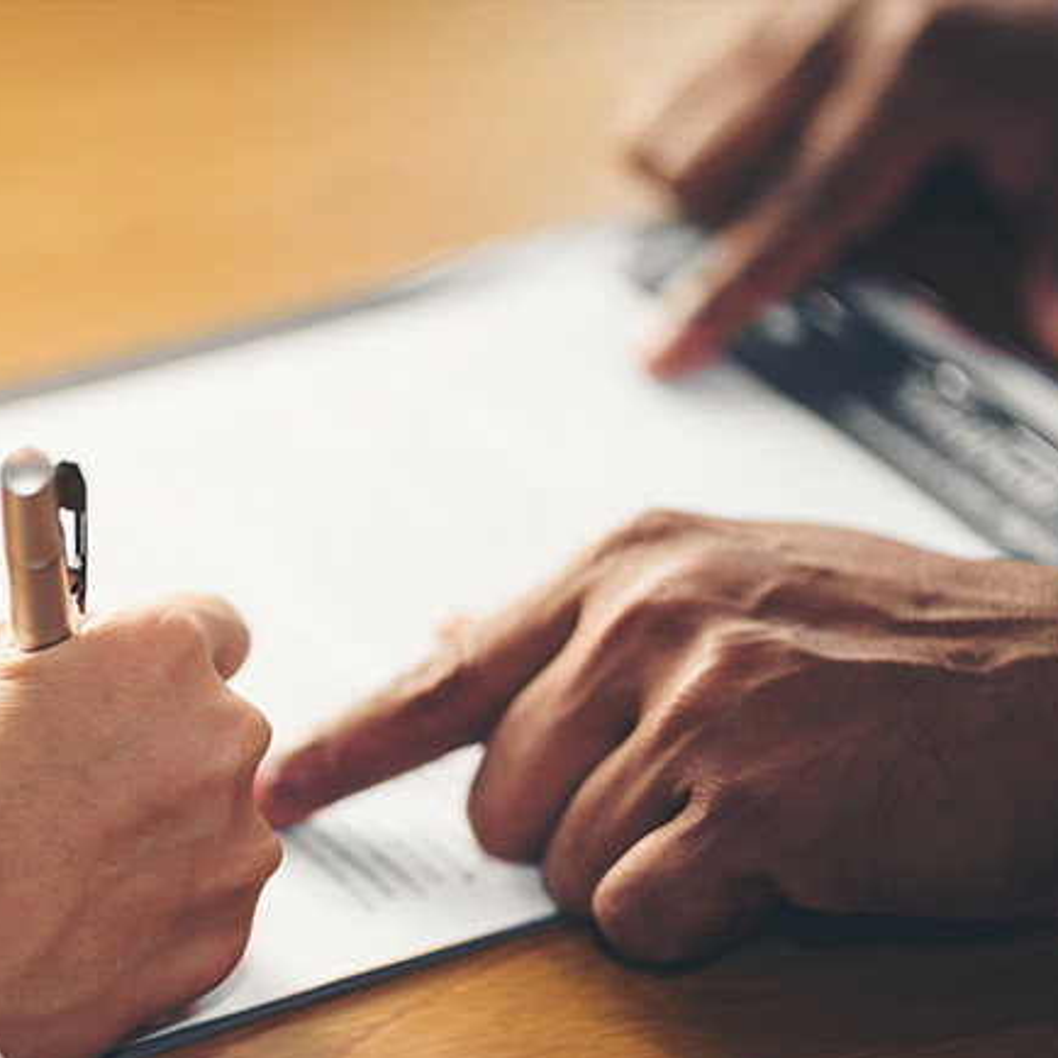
Measure the width of the pen barrel located at (x=35, y=552) from the image.
1.1 cm
I'd like to know the width of the pen clip located at (x=76, y=518).
0.4 cm
